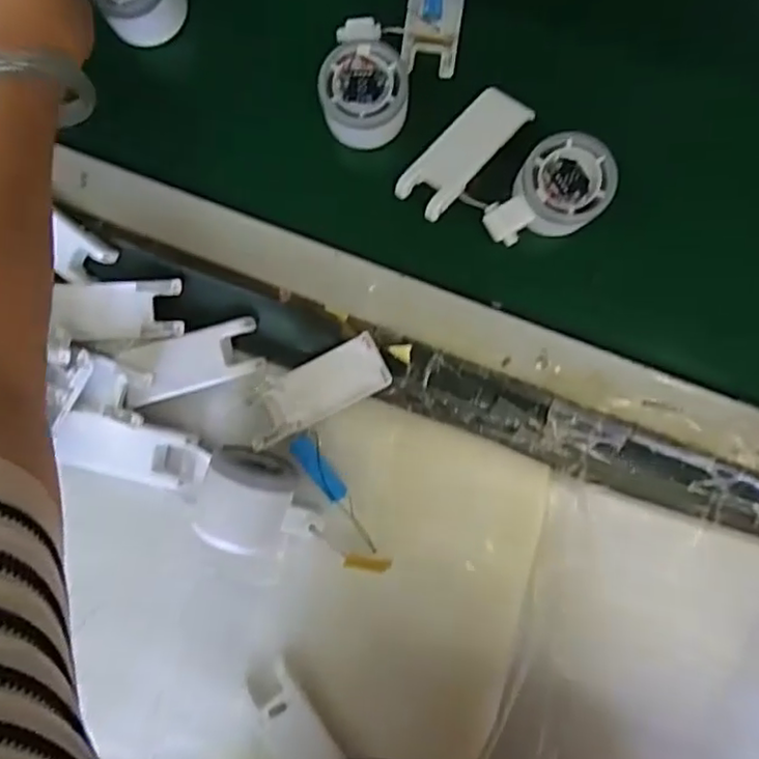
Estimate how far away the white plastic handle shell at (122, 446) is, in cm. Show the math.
Endpoints: (55, 434), (206, 468)
Physical size ≈ 10.8 cm
Size in pixels = √((206 − 55)² + (468 − 434)²) = 155 px
Focal length ≈ 660 px
Depth = focal length × physical size ÷ size in pixels = 660 × 10.8 ÷ 155 = 46.0 cm
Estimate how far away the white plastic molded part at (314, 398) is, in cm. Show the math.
Endpoints: (251, 441), (388, 369)
Physical size ≈ 10.8 cm
Size in pixels = √((388 − 251)² + (441 − 369)²) = 155 px
Depth = focal length × physical size ÷ size in pixels = 660 × 10.8 ÷ 155 = 46.0 cm
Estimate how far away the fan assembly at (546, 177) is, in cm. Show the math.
Endpoints: (434, 141), (593, 219)
Physical size ≈ 12.1 cm
Size in pixels = √((593 − 434)² + (219 − 141)²) = 177 px
Depth = focal length × physical size ÷ size in pixels = 660 × 12.1 ÷ 177 = 45.1 cm
